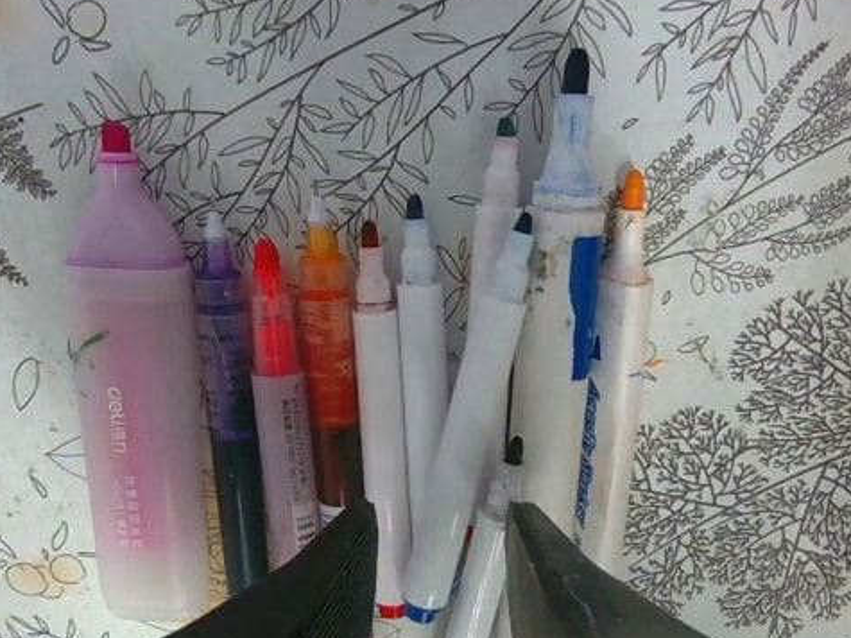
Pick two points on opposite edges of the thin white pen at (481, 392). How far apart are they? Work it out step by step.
Actual span ~ 8.8 cm
Edges: (415, 621), (531, 220)
Apparent span = sqrt((531 - 415)**2 + (621 - 220)**2) = 417 px
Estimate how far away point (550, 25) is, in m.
0.138
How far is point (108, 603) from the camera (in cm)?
17.1
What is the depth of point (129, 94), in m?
0.141
